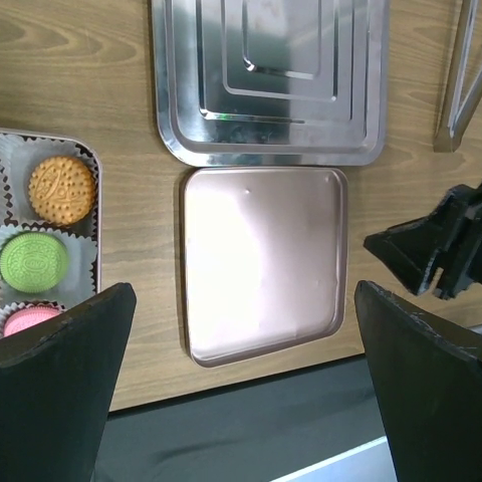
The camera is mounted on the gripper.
[request] Should the green cookie go left or right, in this view, to end up in line with the gripper?
[reply] Right.
[request] Along the horizontal axis of the image, is the rectangular steel tray located at (267, 82) left or right of the white paper cup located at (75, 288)?
[reply] Right.
[request] do the fingertips undershoot the white paper cup when the gripper goes 200 mm forward? Write 1 for yes and 0 for no.
[reply] 0
[request] Up or down in the image: which way must the white paper cup move to reach the rectangular steel tray located at (267, 82)?
[reply] Up.
[request] The green cookie remains still. In the picture, must the rectangular steel tray located at (267, 82) travel down or up to get to it?
[reply] Down.
